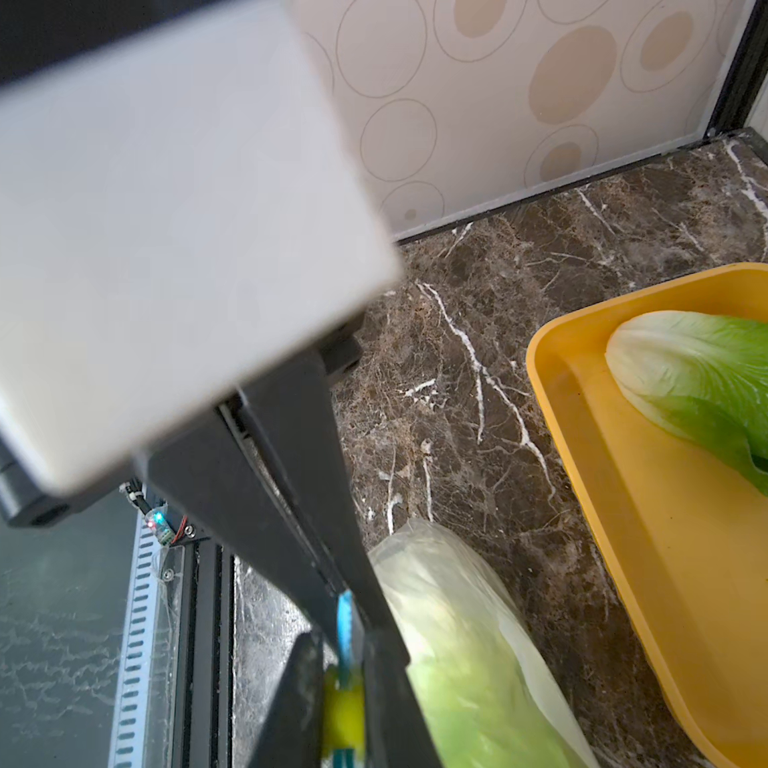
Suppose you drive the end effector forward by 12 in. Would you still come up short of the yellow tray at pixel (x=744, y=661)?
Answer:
Nope
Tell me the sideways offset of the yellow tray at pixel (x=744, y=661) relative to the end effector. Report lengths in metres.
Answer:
Looks like 0.304 m right.
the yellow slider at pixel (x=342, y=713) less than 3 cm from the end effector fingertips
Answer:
Yep
